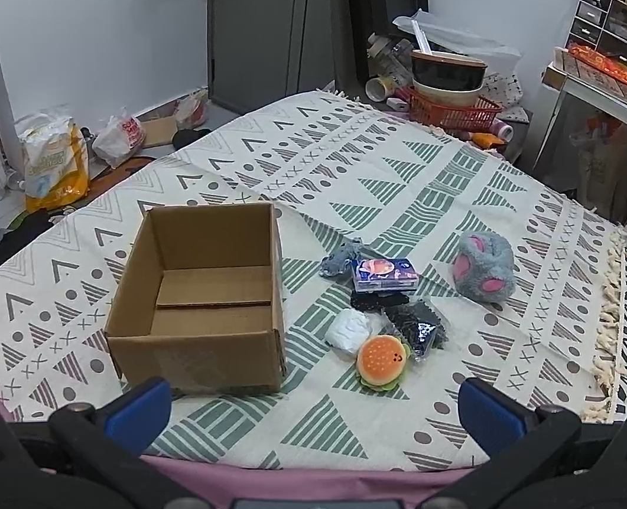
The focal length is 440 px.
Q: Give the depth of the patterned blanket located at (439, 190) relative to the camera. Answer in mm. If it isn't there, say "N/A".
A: 684
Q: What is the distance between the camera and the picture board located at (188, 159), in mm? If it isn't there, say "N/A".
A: N/A
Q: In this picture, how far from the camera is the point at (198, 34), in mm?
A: 1626
